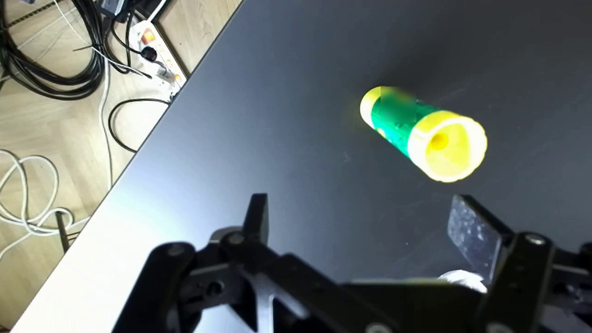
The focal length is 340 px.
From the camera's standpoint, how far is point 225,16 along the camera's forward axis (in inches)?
36.19

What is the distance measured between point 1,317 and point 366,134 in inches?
61.88

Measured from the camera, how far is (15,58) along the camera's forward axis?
913 millimetres

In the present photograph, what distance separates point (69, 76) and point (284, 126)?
3.114 ft

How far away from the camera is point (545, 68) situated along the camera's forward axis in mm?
263

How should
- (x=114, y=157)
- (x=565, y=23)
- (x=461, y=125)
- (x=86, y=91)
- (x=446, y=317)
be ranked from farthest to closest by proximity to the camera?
(x=114, y=157) > (x=86, y=91) > (x=565, y=23) > (x=461, y=125) > (x=446, y=317)

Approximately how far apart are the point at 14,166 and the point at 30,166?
44 mm

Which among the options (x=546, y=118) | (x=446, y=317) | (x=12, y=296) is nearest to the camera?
(x=446, y=317)

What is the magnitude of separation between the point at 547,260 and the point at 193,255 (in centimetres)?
10.8

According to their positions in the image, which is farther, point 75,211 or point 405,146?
point 75,211

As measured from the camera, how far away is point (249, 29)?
236 mm

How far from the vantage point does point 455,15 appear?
0.24 meters

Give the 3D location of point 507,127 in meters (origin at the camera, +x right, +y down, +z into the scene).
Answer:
(0.171, -0.033, 0.278)

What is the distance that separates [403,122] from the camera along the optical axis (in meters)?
0.18

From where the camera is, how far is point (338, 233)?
299 mm

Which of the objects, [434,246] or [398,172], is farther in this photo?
[434,246]

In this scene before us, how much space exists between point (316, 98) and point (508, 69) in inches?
5.92

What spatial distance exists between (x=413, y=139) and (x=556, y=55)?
0.19 m

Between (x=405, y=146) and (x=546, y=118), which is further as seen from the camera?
(x=546, y=118)

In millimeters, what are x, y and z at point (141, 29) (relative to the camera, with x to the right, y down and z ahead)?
(-404, -358, 877)

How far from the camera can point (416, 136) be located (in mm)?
161

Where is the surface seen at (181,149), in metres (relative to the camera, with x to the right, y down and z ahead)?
(-0.089, -0.014, 0.261)

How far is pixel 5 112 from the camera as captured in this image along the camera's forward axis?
3.187 ft
